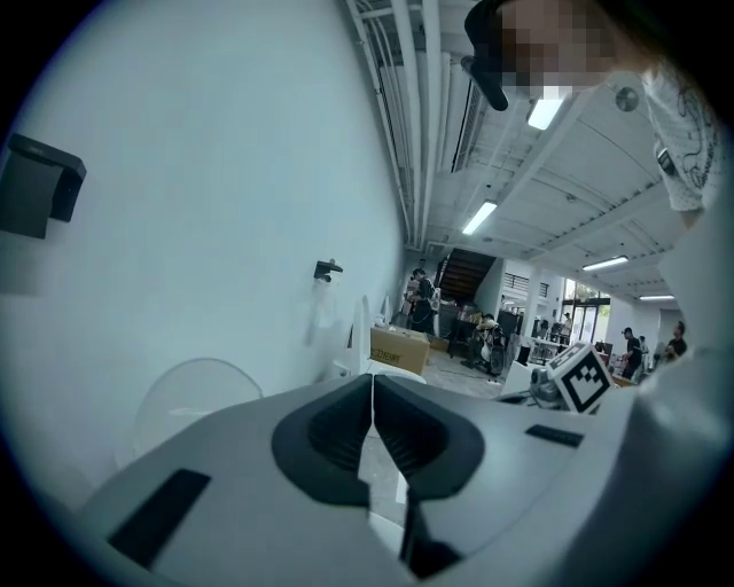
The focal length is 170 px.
Which one is less deep in the scene, point (466, 358) or point (262, 192)? Tell me briefly.
That would be point (262, 192).
Tell me the distance between the camera and point (426, 236). Tell me briefly.
Depth: 4.07 m.
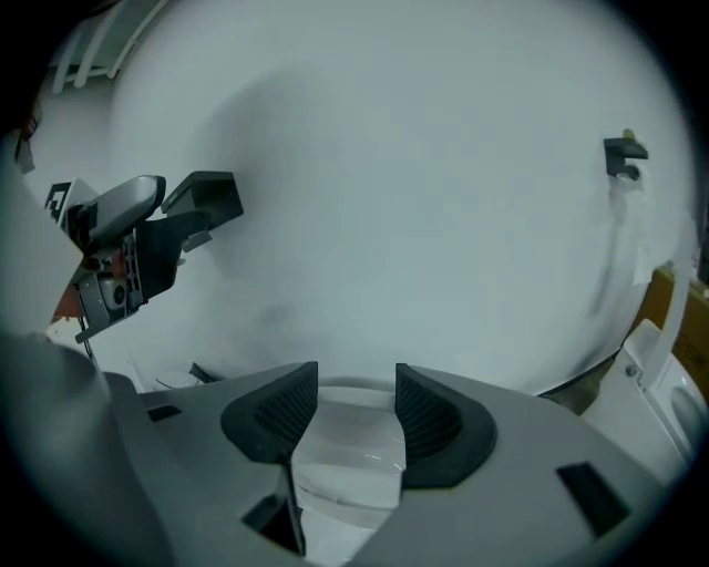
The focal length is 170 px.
Which one is less deep in the scene, point (440, 235) or point (339, 315)? Tell me briefly.
That would be point (440, 235).
Tell me the distance between the camera and point (432, 225). Tell me briefly.
Depth: 0.28 m.
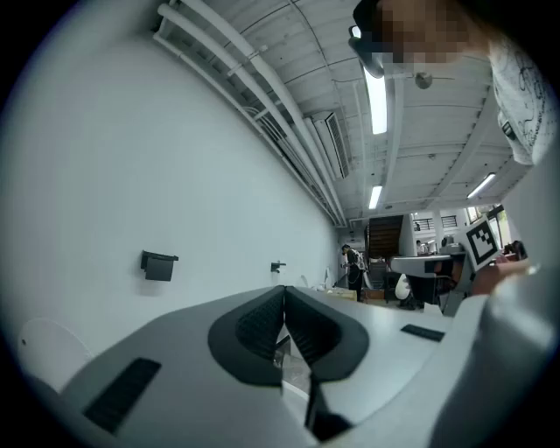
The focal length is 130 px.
Which one is less deep in the scene, point (294, 244) or point (213, 128)? Tell me briefly.
That would be point (213, 128).
Tell me the distance between the camera and point (329, 114). Tell me briefly.
Depth: 1.21 m.
